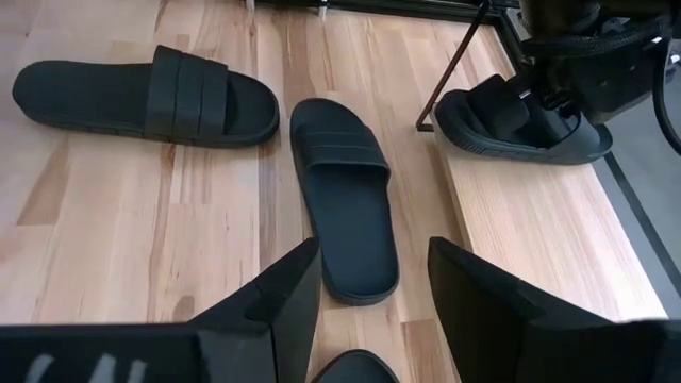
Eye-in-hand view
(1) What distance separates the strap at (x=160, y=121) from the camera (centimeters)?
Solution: 34.4 cm.
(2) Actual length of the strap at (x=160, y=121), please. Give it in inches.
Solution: 3.5 in.
